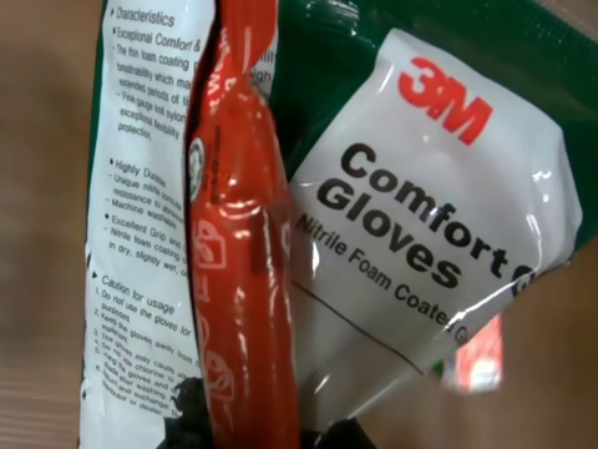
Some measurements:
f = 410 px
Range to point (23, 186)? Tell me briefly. That's 359 mm.
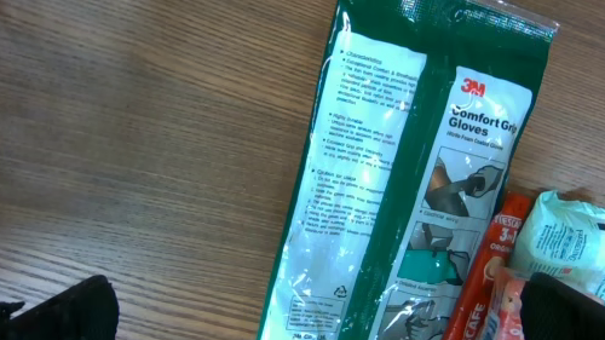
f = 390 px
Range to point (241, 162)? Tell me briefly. That's 239 mm.
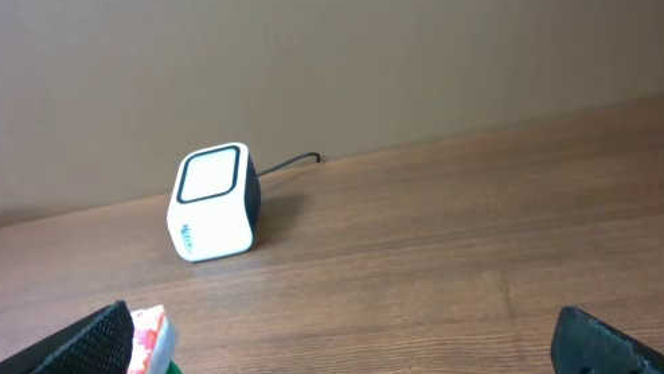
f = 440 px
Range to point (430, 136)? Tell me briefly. That's 619 mm.
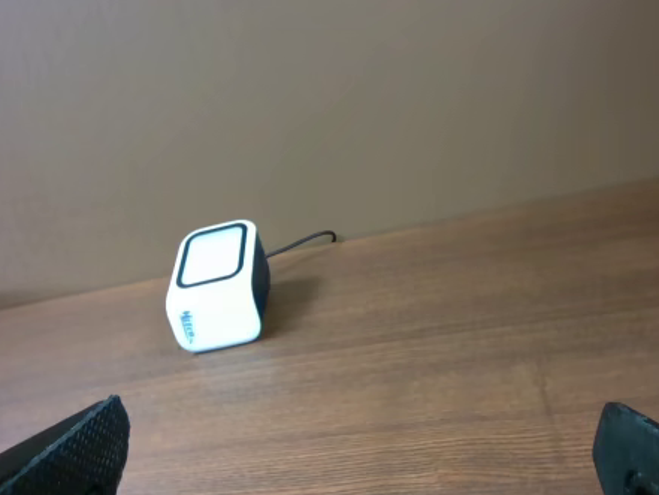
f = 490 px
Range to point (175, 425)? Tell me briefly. That's 405 mm.
